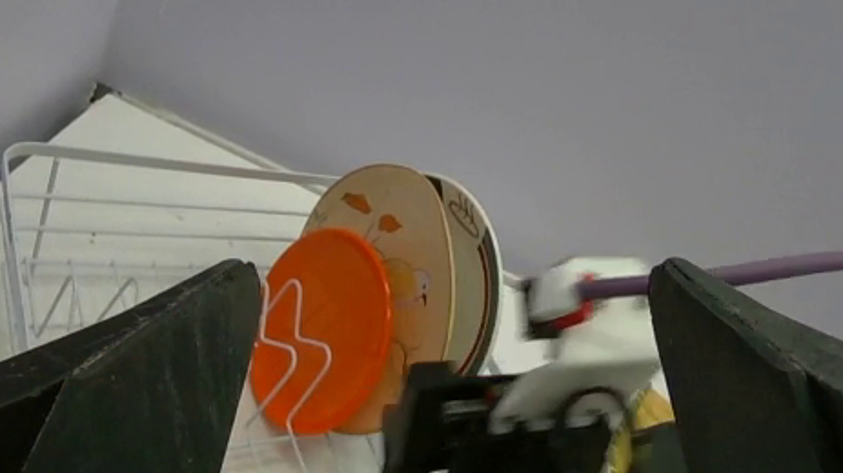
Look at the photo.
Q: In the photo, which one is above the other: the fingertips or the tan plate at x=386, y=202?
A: In the photo, the tan plate at x=386, y=202 is above the fingertips.
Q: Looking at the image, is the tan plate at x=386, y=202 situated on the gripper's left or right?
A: Left, I think.
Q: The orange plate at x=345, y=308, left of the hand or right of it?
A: The answer is left.
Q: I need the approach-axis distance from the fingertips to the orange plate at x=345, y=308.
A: Estimated 7.2 inches.
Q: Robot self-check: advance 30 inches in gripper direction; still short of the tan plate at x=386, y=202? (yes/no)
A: No
